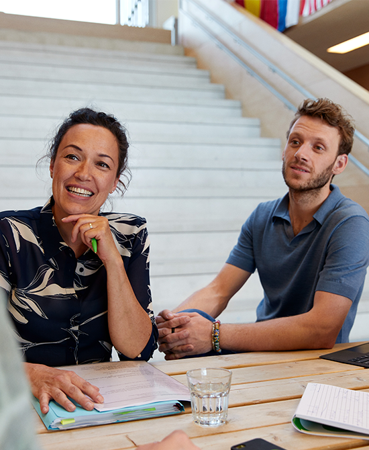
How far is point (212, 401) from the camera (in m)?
0.729
